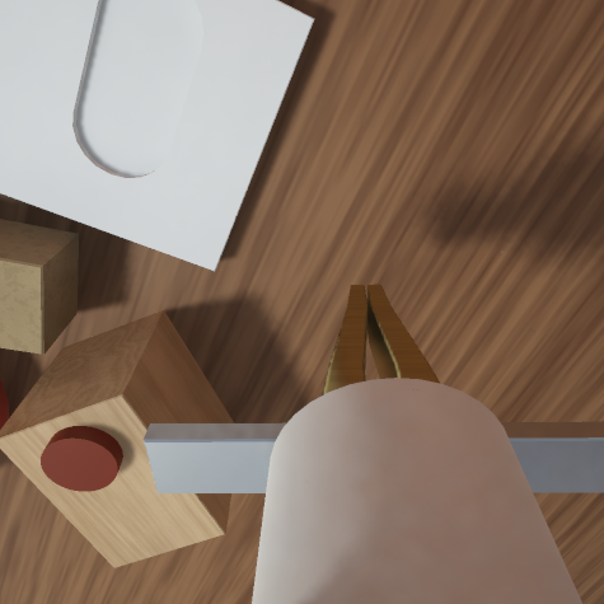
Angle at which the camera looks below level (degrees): 60
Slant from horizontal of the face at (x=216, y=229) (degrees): 0
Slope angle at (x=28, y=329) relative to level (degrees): 0
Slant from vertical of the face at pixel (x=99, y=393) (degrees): 0
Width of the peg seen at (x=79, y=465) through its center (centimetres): 3
